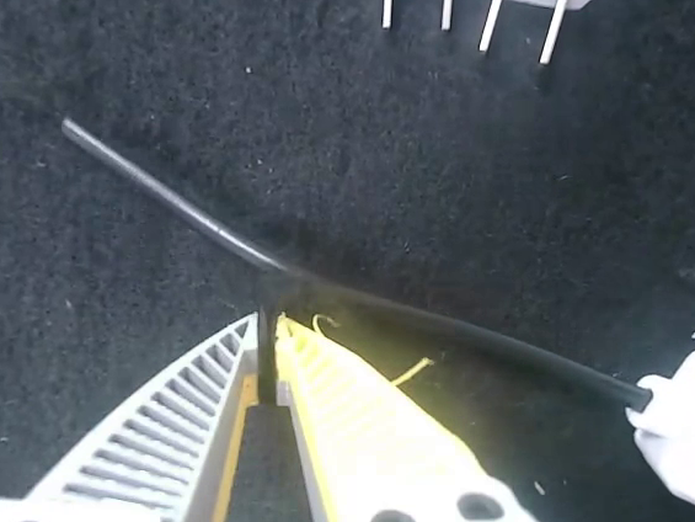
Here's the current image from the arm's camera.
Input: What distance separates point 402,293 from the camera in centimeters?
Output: 12.6 centimeters
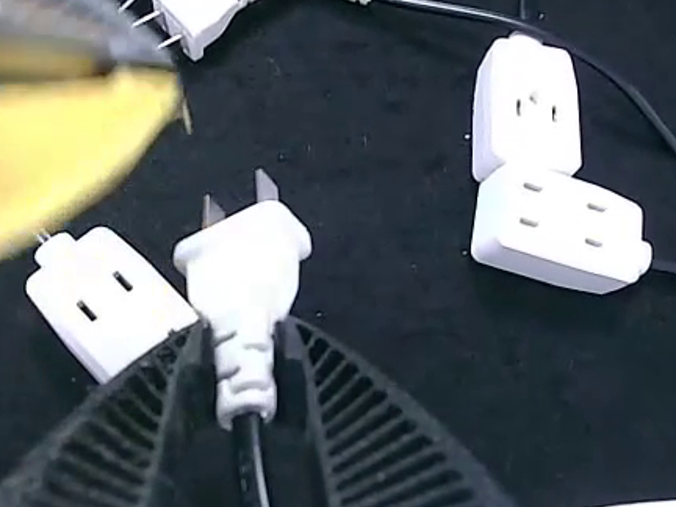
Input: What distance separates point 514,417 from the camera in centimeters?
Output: 21.6 centimeters
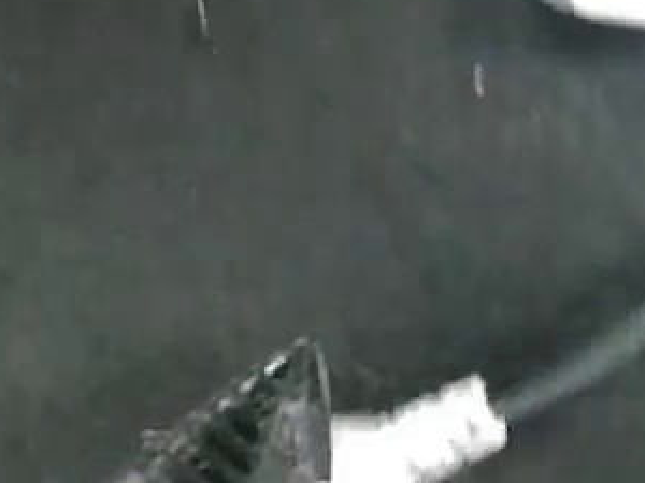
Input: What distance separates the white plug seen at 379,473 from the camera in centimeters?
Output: 14.7 centimeters
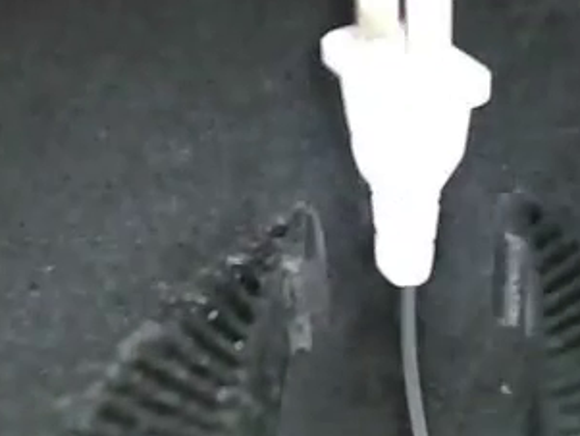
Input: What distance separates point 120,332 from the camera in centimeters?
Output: 15.4 centimeters
